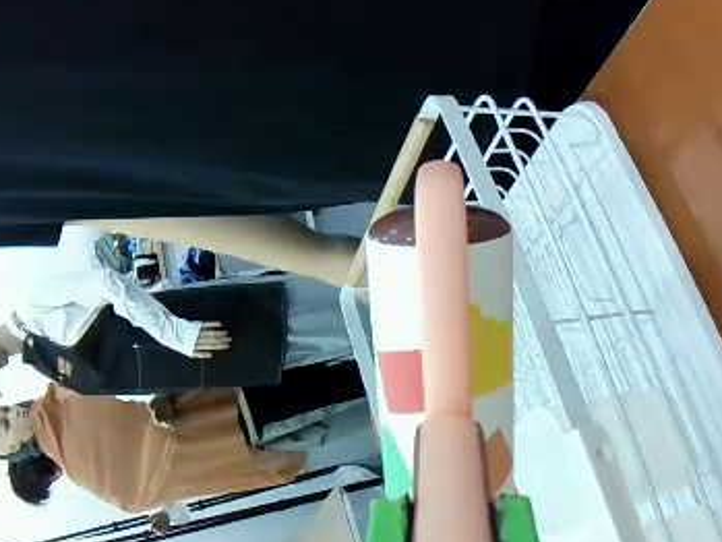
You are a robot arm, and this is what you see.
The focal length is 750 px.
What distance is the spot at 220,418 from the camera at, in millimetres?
2323 millimetres
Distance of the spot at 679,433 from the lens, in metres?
0.422 metres
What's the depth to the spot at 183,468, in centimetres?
228.0 centimetres
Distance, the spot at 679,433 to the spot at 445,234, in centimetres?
30.1 centimetres
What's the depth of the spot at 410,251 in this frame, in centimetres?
20.9 centimetres
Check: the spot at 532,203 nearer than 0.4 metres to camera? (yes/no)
no
